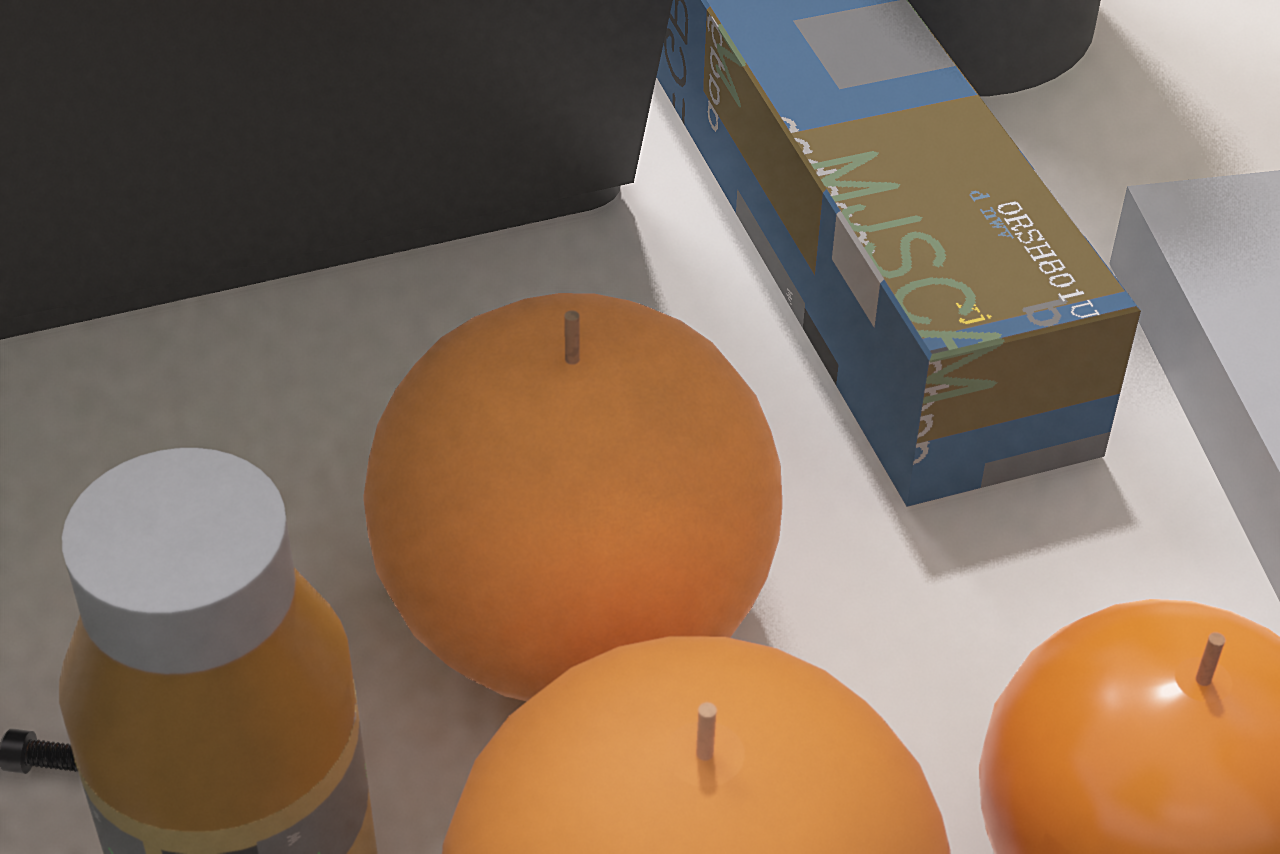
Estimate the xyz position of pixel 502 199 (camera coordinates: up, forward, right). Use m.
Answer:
(0.052, 0.477, -0.031)

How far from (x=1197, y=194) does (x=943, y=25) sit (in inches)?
3.26

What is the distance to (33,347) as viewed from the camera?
459 millimetres

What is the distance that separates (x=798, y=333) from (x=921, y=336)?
6.6 cm

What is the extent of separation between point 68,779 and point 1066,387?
20.5 cm

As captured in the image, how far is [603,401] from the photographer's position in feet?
1.156

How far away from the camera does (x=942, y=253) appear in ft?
1.377

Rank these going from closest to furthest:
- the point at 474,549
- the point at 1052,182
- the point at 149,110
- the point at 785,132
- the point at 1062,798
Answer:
the point at 1062,798 < the point at 474,549 < the point at 149,110 < the point at 785,132 < the point at 1052,182

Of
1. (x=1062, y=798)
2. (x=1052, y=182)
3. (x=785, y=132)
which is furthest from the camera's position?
(x=1052, y=182)

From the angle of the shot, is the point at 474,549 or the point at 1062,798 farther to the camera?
the point at 474,549

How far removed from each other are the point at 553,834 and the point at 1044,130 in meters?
0.282

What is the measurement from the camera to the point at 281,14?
0.393 metres

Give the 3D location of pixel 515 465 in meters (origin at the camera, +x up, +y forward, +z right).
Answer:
(-0.006, 0.348, -0.021)

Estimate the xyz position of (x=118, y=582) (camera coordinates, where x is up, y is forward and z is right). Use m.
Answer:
(-0.021, 0.279, -0.069)

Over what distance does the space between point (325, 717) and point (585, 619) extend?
61 millimetres

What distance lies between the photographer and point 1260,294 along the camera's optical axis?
17.42 inches

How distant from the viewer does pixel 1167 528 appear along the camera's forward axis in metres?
0.426

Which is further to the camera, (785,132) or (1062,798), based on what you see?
(785,132)

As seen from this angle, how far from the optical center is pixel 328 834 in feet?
1.039

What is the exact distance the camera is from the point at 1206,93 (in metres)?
0.530

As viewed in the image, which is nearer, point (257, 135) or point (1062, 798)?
point (1062, 798)

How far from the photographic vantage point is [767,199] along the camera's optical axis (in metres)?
0.469

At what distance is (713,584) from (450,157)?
140 millimetres
